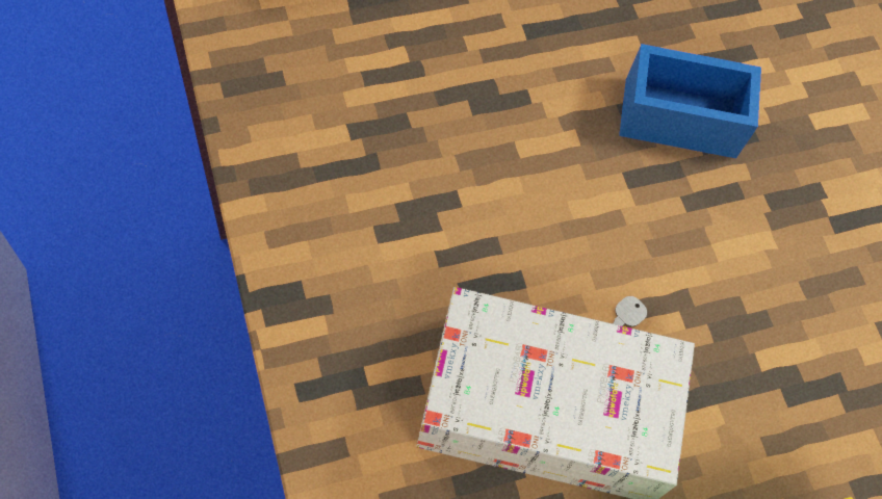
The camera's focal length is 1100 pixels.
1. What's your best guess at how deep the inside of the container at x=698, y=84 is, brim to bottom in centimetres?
4.6 cm.
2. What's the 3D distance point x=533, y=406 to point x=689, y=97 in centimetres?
34.2 cm.
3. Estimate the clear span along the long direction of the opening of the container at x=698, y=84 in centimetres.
8.7 cm.
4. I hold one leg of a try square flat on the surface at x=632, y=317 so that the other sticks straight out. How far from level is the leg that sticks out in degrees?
89 degrees.
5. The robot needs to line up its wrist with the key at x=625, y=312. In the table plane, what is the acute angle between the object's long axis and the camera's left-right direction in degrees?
42 degrees.
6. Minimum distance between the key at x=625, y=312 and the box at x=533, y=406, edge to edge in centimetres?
0.5 cm.
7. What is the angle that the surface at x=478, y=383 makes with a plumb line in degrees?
90 degrees.
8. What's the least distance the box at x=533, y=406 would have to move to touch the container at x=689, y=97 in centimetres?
20.0 cm.
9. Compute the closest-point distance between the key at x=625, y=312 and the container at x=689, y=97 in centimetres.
14.7 cm.
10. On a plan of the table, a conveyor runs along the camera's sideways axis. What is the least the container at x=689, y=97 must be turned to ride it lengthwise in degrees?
10 degrees.
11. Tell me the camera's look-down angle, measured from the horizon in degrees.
65 degrees.
